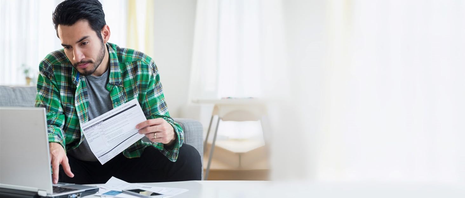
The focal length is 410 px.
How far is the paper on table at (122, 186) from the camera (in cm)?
103.6
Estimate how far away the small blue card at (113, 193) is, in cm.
96.8
